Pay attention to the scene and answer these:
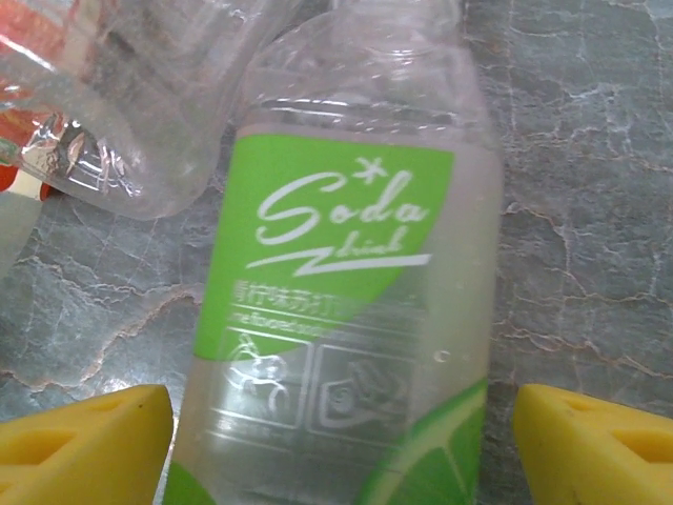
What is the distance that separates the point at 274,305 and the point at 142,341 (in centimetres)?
8.3

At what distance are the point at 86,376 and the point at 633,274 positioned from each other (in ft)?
0.55

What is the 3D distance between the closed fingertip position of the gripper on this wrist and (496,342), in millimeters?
51

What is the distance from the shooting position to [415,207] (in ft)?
0.22

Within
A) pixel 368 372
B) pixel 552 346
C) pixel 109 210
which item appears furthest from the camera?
pixel 109 210

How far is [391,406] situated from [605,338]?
0.08 metres

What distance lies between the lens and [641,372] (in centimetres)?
11.1

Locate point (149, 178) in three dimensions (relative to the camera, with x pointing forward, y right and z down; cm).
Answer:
(13.7, -6.4, -2.4)

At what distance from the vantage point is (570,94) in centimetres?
12.8

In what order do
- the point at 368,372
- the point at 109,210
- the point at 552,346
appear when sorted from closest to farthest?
the point at 368,372 < the point at 552,346 < the point at 109,210

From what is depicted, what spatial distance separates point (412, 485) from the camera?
0.06 meters

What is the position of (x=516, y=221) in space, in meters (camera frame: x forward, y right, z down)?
(0.122, 0.053, -0.008)

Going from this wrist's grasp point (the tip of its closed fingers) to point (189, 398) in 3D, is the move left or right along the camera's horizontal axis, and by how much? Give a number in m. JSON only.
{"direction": "left", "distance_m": 0.026}

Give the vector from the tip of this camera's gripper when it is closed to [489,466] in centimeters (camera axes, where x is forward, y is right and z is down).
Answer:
(1.8, 4.0, 2.4)

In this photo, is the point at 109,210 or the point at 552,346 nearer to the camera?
the point at 552,346

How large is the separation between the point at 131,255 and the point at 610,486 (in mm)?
135

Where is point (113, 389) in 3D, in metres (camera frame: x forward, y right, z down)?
(0.126, -0.070, 0.044)

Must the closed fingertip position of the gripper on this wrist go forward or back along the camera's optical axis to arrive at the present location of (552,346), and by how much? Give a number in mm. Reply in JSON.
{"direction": "forward", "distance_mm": 22}

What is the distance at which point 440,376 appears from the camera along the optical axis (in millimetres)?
65

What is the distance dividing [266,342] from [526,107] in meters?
0.11

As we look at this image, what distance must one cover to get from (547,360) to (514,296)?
0.064 ft

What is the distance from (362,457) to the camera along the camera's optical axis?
62 mm

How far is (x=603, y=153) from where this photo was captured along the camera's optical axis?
0.405 ft

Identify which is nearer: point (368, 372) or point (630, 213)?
point (368, 372)

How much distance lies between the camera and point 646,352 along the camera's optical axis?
11.2cm

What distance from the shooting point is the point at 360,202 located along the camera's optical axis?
0.219 ft

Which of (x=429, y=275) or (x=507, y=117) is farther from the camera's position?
(x=507, y=117)
